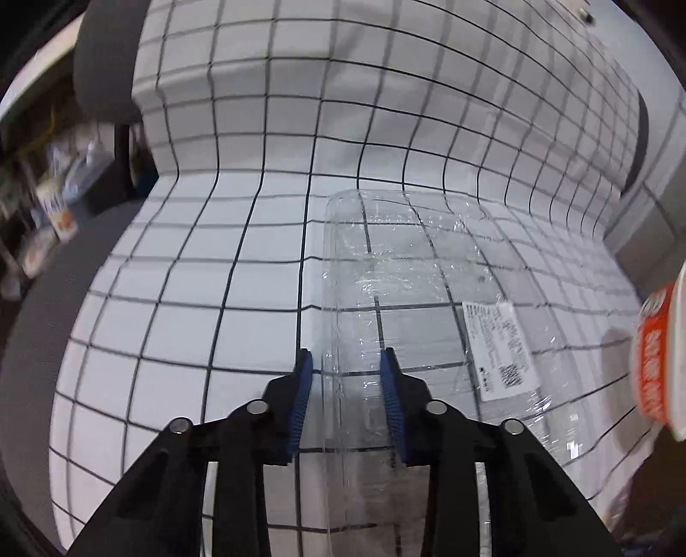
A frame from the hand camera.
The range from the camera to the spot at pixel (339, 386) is 12.1 cm.
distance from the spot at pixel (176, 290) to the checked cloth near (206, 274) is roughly 2.3 cm
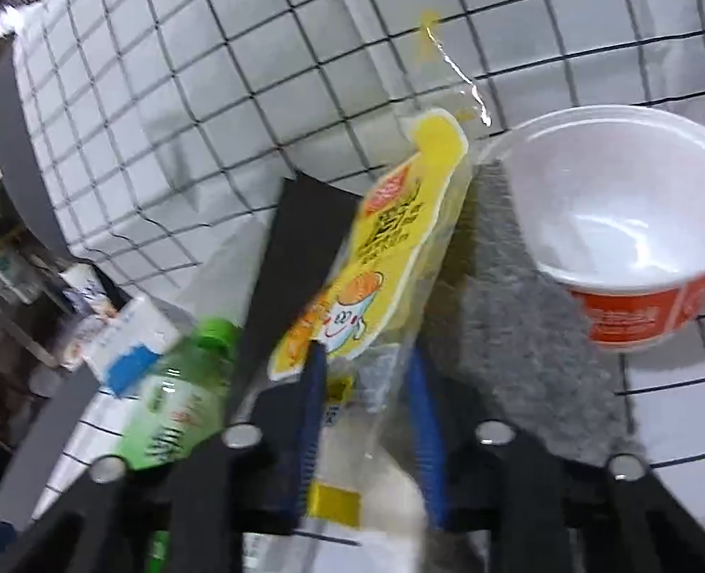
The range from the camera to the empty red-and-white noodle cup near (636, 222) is 21.2 cm.
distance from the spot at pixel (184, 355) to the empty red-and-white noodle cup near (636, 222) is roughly 27.1 cm
